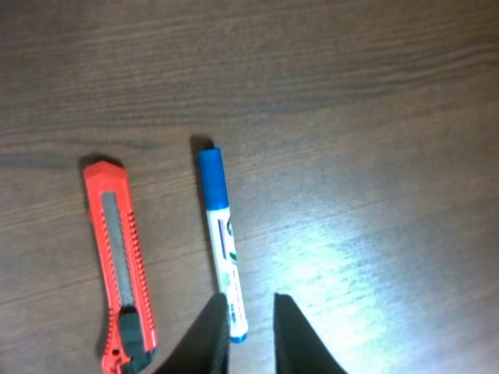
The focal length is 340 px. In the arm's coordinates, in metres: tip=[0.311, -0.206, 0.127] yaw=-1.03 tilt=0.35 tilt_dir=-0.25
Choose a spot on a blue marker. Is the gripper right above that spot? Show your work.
Blue marker: pixel (212, 178)
Where the gripper would land: (204, 205)
Offset right in the image: about 0.005 m
Offset up in the image: about 0.018 m
Image right, in the arm's axes = (cos(yaw), sin(yaw)) = (cos(-1.03), sin(-1.03)) = (0.515, -0.857)
Image up, in the arm's axes = (-sin(yaw), cos(yaw)) = (0.857, 0.515)
Move = offset right * image right + offset up * image up = 0.005 * (0.515, -0.857) + 0.018 * (0.857, 0.515) = (0.018, 0.005) m
Target = tip + move = (0.311, -0.206) + (0.018, 0.005) = (0.329, -0.201) m
Length of the move = sqrt(0.018^2 + 0.005^2) = 0.019 m
Lined up (within 0.02 m)? 0.019 < 0.02, so yes
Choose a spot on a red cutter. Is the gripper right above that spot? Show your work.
Red cutter: pixel (132, 330)
Where the gripper would land: (204, 205)
Offset right in the image: about -0.049 m
Offset up in the image: about -0.083 m
Image right, in the arm's axes = (cos(yaw), sin(yaw)) = (cos(-1.03), sin(-1.03)) = (0.515, -0.857)
Image up, in the arm's axes = (-sin(yaw), cos(yaw)) = (0.857, 0.515)
Move = offset right * image right + offset up * image up = -0.049 * (0.515, -0.857) + (-0.083) * (0.857, 0.515) = (-0.096, -0.001) m
Target = tip + move = (0.311, -0.206) + (-0.096, -0.001) = (0.215, -0.207) m
Length of the move = sqrt((-0.096)^2 + (-0.001)^2) = 0.096 m
Lined up (within 0.02 m)? 0.096 >= 0.02, so no
